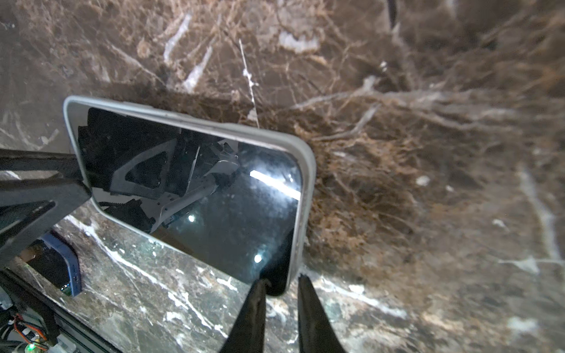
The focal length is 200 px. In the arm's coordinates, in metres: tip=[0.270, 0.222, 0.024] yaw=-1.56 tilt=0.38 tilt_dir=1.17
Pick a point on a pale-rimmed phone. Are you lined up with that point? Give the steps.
Pale-rimmed phone: pixel (198, 189)
Going straight down, the gripper lands at: (280, 287)
Offset right in the image ≈ -0.044 m
Offset up in the image ≈ 0.040 m
Image right, in the arm's axes = (cos(yaw), sin(yaw)) = (cos(-1.56), sin(-1.56)) = (0.011, -1.000)
Image up, in the arm's axes = (-sin(yaw), cos(yaw)) = (1.000, 0.011)
Move = offset right * image right + offset up * image up = -0.044 * (0.011, -1.000) + 0.040 * (1.000, 0.011) = (0.040, 0.044) m
Target = tip + move = (0.270, 0.222) + (0.040, 0.044) = (0.310, 0.266) m
Length of the move = sqrt(0.040^2 + 0.044^2) = 0.059 m
Lined up (within 0.02 m)? 0.059 >= 0.02, so no
